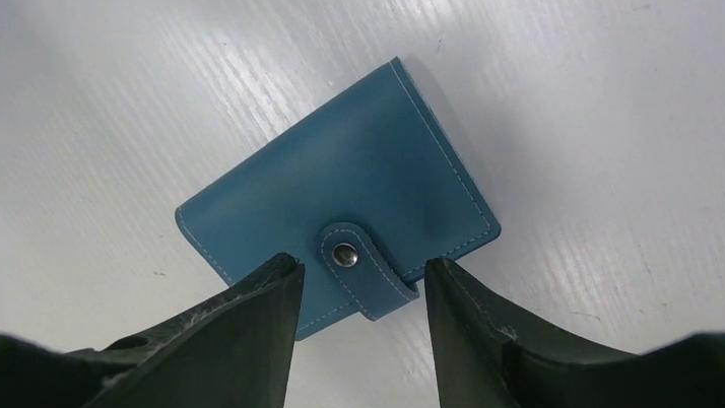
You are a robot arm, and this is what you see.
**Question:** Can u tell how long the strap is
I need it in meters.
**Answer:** 0.043 m

